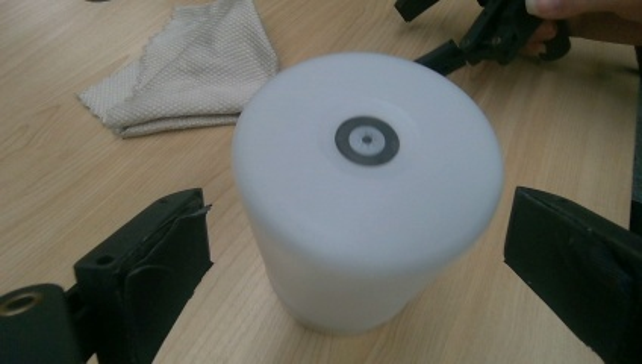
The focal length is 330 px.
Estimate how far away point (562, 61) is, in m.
0.313
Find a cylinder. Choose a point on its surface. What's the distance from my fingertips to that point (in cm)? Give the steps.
Where the fingertips would meet: at (349, 204), depth: about 11.4 cm
Cylinder: at (367, 188), depth: about 9.1 cm
Ahead = object depth - fingertip depth = 9.1 - 11.4 = -2.3 cm
Right of the fingertips: about 0.3 cm
Down from the fingertips: about -0.6 cm
Straight-line distance = sqrt(ahead^2 + right^2 + down^2) = sqrt((-2.3)^2 + 0.3^2 + (-0.6)^2) = 2.4 cm
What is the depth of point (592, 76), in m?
0.304
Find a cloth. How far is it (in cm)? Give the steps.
Position in the image: (188, 69)
Edges: (124, 137), (259, 18)
Apparent size = sqrt((259 - 124)^2 + (137 - 18)^2) = 180 px
Physical size: about 14.0 cm
Distance = focal length * physical size / apparent size = 330 * 14.0 / 180 = 25.7 cm
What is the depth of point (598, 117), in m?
0.277
